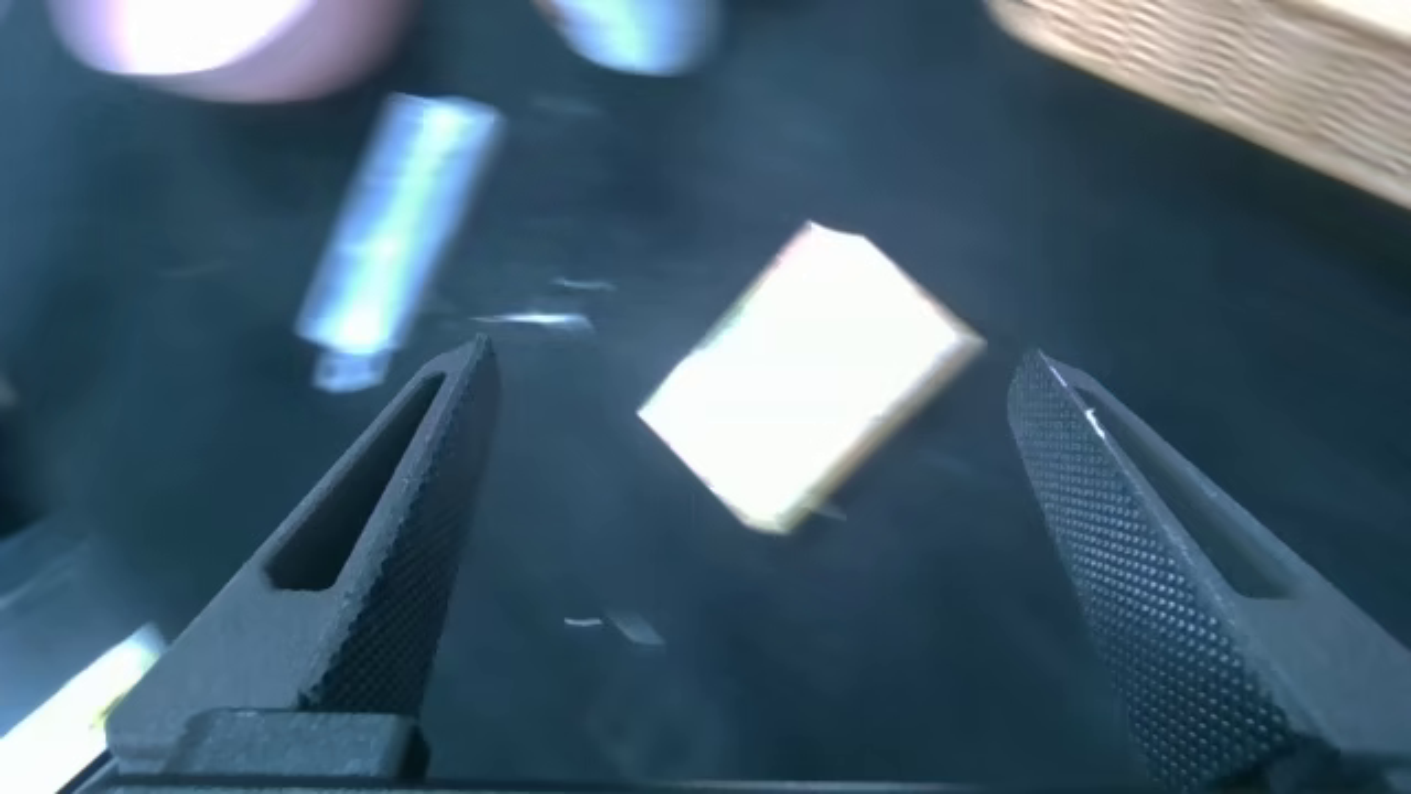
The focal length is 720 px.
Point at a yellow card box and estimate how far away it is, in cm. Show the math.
Location: (834, 345)
Edges: (737, 305), (876, 444)
Span in pixels = √((876 − 737)² + (444 − 305)²) = 197 px
Actual span ≈ 7.3 cm
Distance = focal length × actual span ÷ span in pixels = 720 × 7.3 ÷ 197 = 26.7 cm
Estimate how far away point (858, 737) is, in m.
0.25
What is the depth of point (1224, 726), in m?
0.07
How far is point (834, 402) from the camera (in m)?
0.25
